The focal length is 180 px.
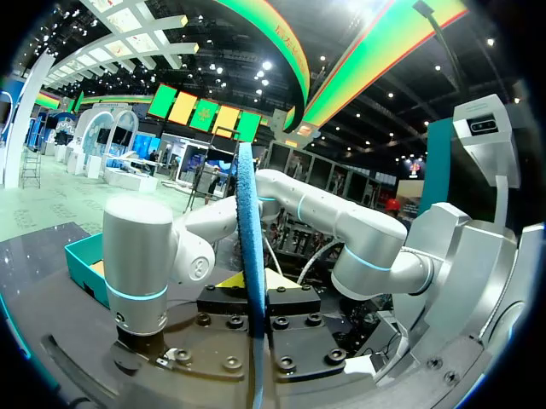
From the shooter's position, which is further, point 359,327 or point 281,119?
point 281,119

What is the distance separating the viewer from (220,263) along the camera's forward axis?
265.3cm

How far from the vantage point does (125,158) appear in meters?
4.049

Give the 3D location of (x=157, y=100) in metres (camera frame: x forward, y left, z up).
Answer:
(5.297, 4.342, 4.120)

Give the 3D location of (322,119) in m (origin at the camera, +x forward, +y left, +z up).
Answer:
(5.700, -1.977, 2.993)

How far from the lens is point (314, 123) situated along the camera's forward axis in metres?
6.100

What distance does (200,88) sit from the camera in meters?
5.880

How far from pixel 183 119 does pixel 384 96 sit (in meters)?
7.195

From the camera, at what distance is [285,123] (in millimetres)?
6533

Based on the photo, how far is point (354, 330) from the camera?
4.889ft

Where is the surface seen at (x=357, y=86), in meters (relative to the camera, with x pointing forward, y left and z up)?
(3.585, -2.401, 3.115)

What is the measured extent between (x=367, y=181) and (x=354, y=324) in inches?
76.82

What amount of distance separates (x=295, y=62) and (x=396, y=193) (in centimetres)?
651.2

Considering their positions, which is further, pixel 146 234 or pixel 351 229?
pixel 351 229

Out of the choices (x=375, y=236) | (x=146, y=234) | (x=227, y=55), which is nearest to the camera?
(x=146, y=234)

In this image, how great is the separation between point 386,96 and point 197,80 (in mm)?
6620

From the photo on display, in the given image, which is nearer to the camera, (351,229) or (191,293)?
(351,229)

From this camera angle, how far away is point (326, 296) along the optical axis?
7.555 ft

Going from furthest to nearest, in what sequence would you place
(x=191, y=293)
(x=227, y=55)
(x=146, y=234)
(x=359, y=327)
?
1. (x=227, y=55)
2. (x=359, y=327)
3. (x=191, y=293)
4. (x=146, y=234)

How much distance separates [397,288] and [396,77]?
5145mm

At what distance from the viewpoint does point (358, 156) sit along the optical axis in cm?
659.6

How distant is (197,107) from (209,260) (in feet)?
25.167

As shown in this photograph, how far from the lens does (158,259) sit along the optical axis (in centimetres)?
17.4
